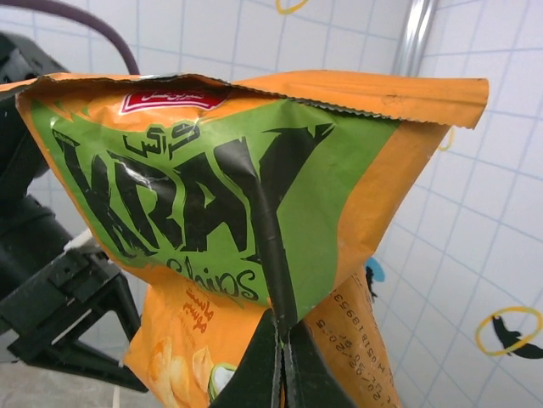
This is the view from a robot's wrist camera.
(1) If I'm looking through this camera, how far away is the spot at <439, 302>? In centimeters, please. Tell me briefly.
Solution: About 55.3 cm from the camera.
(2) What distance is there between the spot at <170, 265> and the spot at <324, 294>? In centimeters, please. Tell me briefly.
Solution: 4.7 cm
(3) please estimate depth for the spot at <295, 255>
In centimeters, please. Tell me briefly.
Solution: That's 8.1 cm.
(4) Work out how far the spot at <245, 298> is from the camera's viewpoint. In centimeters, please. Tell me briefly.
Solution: Somewhere near 9.7 cm.
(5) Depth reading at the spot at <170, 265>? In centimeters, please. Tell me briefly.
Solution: Somewhere near 10.1 cm.
